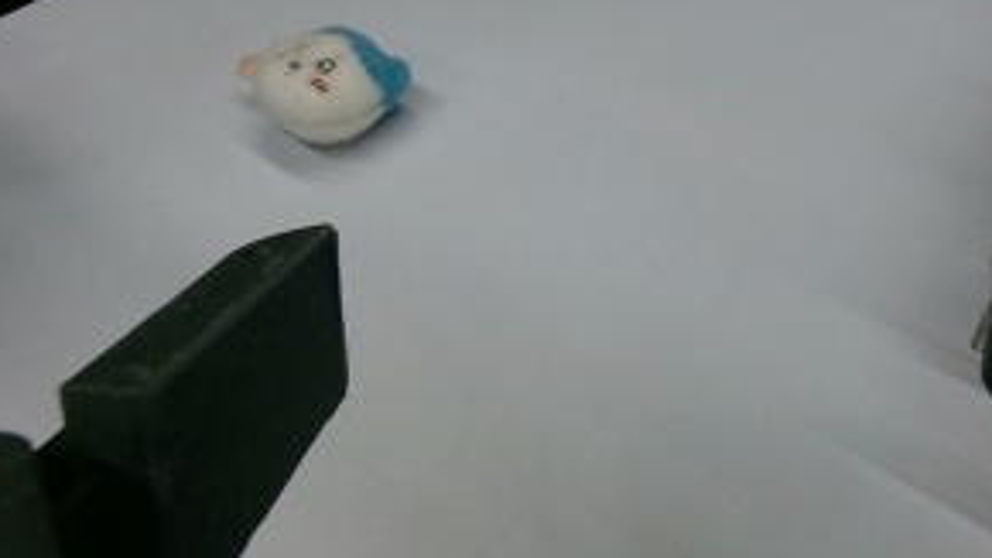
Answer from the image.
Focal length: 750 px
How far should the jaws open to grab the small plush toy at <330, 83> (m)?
0.051 m
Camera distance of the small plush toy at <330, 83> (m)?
Estimated at 0.295 m.
